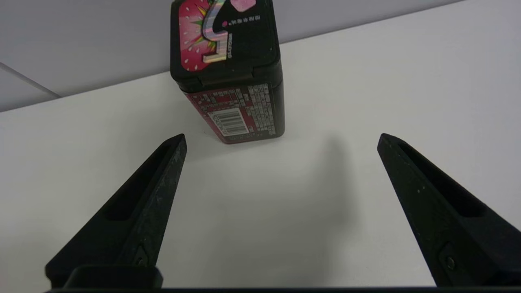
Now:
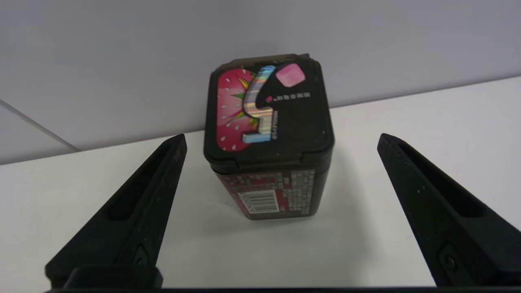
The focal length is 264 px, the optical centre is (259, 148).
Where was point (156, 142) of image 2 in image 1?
[133, 83]
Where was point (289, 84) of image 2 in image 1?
[242, 9]
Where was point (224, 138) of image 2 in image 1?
[187, 61]
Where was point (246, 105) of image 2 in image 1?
[205, 30]
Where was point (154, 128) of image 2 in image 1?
[130, 69]
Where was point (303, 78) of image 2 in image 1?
[254, 3]
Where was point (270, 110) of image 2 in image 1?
[226, 33]
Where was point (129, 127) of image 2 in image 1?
[105, 69]
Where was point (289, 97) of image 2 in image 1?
[242, 20]
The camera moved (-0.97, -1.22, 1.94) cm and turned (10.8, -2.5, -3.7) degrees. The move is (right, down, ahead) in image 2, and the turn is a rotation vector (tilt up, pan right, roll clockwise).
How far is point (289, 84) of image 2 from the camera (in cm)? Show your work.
In image 1: (242, 9)
Lens distortion: small
Corrected for the turn = (242, 9) rotated by (-10.8, 2.5, 3.7) degrees = (261, 67)
Shift in x = 261 − 289 = -28 px
Pixels from centre = 261 − 259 = 2 px
Depth = (focal length × move right − pixels from centre × move ahead) / shift = (264 × (-0.97) − 2 × 1.94) / (-28) = (-256.08 − 3.88) / (-28) = -259.96 / (-28) = 9.3 cm
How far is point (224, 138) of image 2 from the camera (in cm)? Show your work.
In image 1: (187, 61)
Lens distortion: small
Corrected for the turn = (187, 61) rotated by (-10.8, 2.5, 3.7) degrees = (206, 110)
Shift in y = 110 − 138 = -28 px
Pixels from centre = 110 − 148 = -38 px
Depth = (focal length × move down − pixels from centre × move ahead) / shift = (264 × (-1.22) − (-38) × 1.94) / (-28) = (-322.08 − (-73.72)) / (-28) = -248.36 / (-28) = 8.9 cm
